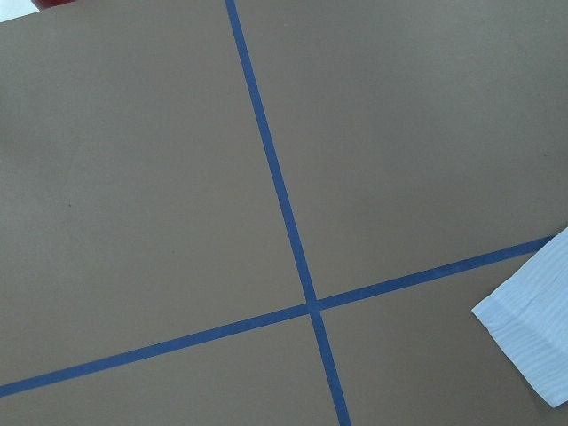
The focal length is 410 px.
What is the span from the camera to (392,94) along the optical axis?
0.425 m

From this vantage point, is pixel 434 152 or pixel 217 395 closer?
pixel 217 395

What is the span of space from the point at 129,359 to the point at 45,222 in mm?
163

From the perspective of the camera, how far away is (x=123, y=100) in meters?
0.440

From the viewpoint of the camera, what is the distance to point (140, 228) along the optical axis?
0.408 m

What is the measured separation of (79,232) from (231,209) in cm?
15.3

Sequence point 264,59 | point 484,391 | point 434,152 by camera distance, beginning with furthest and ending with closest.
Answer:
point 264,59
point 434,152
point 484,391

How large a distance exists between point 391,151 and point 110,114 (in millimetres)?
296

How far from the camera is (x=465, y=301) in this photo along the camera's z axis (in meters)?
0.376

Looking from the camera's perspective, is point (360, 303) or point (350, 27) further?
point (350, 27)

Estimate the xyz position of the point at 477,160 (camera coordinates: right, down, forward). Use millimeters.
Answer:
(190, -54, 404)

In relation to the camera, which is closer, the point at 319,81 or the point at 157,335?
the point at 157,335

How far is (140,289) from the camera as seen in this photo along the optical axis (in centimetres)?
39.5

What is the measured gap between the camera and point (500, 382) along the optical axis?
359 mm

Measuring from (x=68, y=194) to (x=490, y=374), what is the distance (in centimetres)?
43.5

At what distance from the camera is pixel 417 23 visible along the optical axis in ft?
1.448

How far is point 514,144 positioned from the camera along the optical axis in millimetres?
406

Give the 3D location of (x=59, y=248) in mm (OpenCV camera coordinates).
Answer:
(-222, 33, 408)

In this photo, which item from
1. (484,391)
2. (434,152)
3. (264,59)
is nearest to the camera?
(484,391)

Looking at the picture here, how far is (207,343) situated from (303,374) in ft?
0.303

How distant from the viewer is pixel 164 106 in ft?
1.431

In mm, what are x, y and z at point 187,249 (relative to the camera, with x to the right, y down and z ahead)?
(-94, 33, 401)

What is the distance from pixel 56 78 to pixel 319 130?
0.294m
